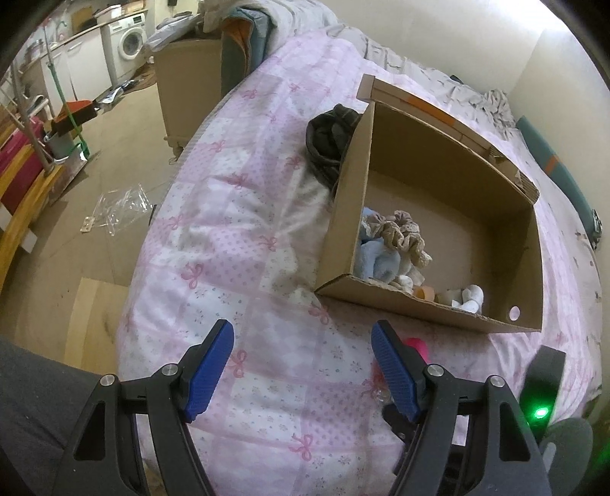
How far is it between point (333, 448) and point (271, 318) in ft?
0.426

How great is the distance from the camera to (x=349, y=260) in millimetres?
141

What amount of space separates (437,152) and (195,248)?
28.5cm

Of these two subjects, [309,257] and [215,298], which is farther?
[309,257]

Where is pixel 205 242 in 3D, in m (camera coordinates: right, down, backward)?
(-0.096, -0.017, -0.219)

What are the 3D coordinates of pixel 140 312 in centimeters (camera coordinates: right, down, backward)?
(-15.2, 5.0, -17.8)

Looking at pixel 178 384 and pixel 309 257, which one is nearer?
pixel 178 384

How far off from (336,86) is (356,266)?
454mm

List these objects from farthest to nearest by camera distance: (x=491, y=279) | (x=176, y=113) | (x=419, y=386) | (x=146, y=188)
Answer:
(x=146, y=188)
(x=176, y=113)
(x=491, y=279)
(x=419, y=386)

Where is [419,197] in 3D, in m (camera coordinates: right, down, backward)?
(0.162, -0.085, -0.286)

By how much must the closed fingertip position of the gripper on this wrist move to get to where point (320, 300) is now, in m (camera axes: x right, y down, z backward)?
(0.018, 0.004, -0.087)

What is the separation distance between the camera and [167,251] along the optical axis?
0.226 m

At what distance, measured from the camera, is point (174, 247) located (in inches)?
9.06

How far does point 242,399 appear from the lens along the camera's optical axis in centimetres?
16.3

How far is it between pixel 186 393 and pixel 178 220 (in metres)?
0.234

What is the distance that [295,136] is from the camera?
322 millimetres

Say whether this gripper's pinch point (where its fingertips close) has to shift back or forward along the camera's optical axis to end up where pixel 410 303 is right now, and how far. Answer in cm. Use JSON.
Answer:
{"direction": "forward", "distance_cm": 2.6}

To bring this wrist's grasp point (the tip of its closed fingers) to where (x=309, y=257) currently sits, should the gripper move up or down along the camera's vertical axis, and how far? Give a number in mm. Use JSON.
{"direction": "up", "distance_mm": 36}

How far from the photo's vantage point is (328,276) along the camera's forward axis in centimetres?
18.3

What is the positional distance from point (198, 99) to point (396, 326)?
0.849 metres

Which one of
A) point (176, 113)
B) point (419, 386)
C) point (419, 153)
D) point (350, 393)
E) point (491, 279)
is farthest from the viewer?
point (176, 113)

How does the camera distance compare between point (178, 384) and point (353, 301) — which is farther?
point (353, 301)

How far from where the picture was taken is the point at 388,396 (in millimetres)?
187

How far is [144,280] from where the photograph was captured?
0.644 feet

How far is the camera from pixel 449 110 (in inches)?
23.40

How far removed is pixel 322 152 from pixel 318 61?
35.7 cm

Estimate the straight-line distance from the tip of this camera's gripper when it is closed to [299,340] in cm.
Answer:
7.5
